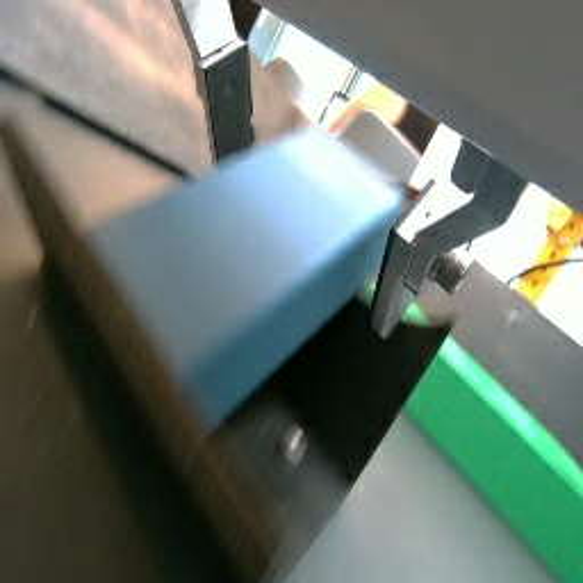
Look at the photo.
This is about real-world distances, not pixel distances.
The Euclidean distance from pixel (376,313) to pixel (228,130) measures 8.4 centimeters.
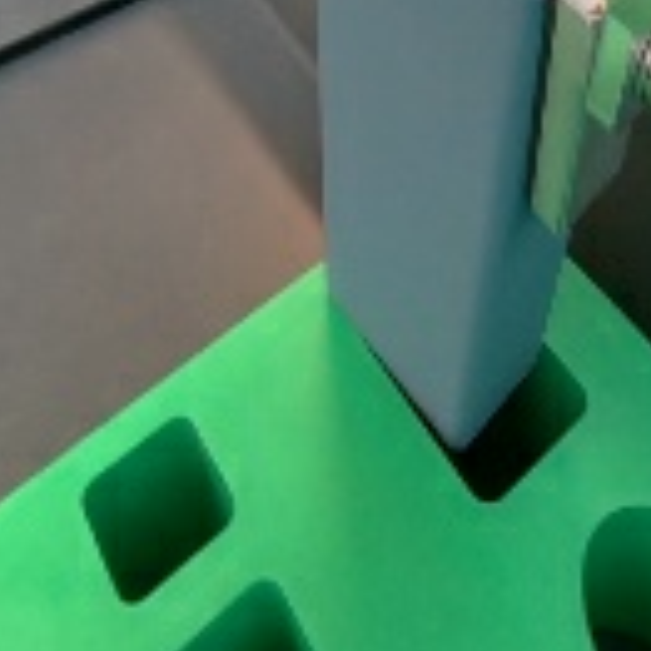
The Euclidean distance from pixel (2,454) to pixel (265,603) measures 11.5 centimeters.
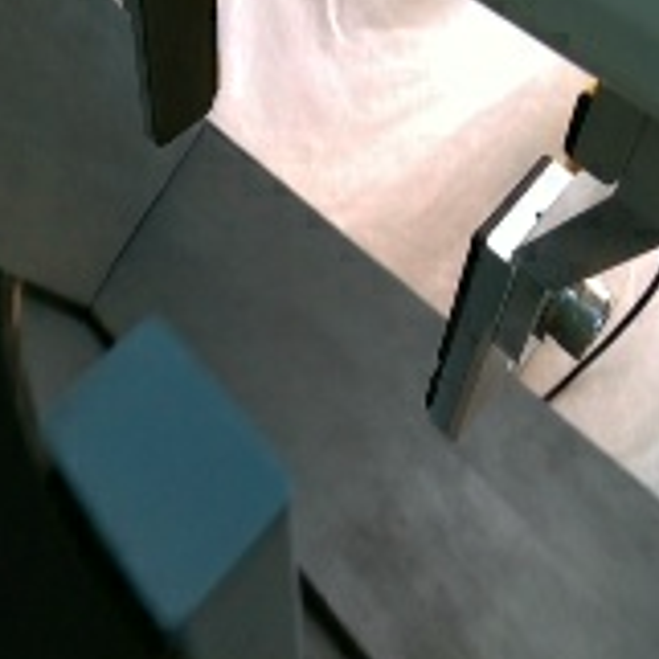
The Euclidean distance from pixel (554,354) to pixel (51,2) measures 44.1 centimeters.
